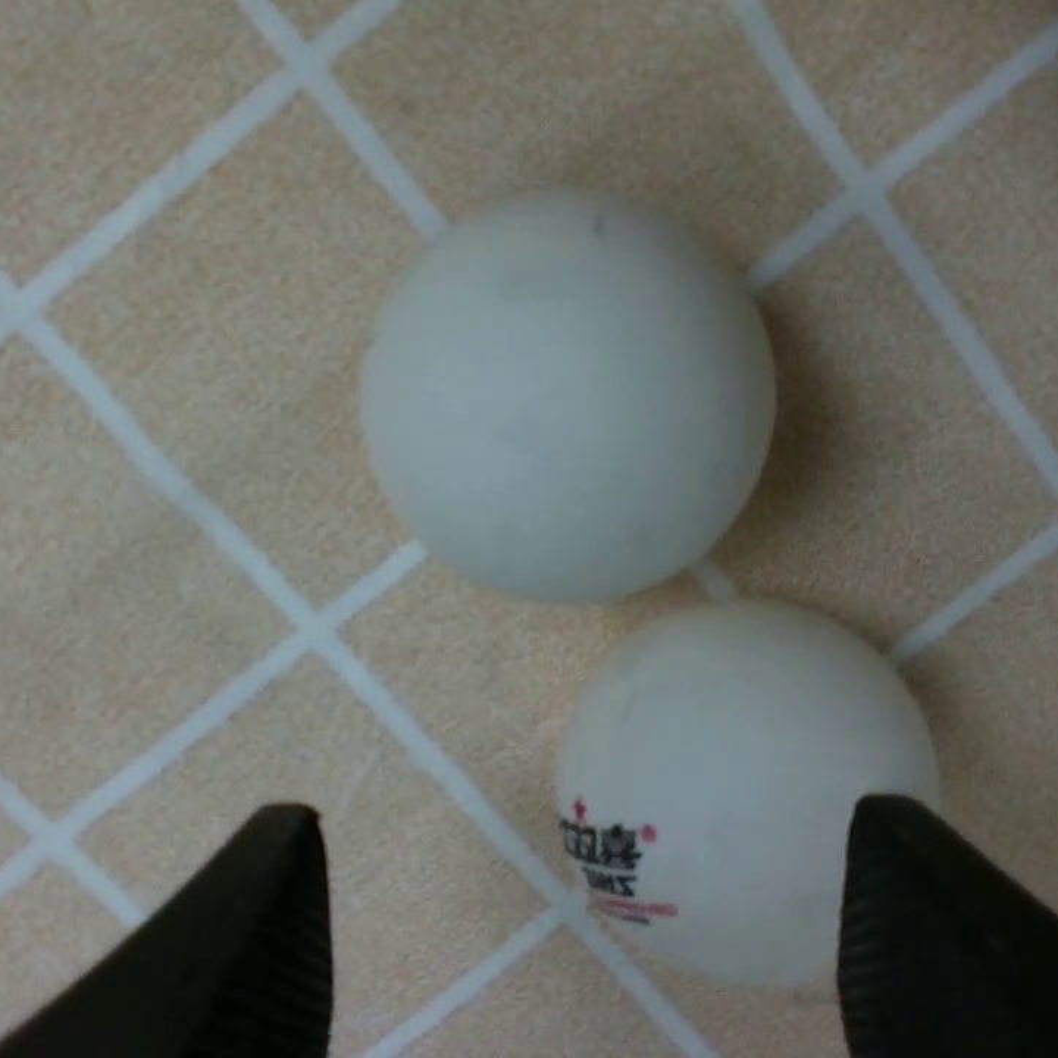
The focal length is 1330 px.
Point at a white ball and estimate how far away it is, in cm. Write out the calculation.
Pixel: (570, 384)
Edges: (375, 332), (762, 461)
Apparent span = sqrt((762 - 375)^2 + (461 - 332)^2) = 408 px
True span: about 3.7 cm
Depth = focal length * true span / apparent span = 1330 * 3.7 / 408 = 12.1 cm
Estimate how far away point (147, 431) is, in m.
0.144
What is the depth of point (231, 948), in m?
0.089
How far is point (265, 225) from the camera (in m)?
0.141
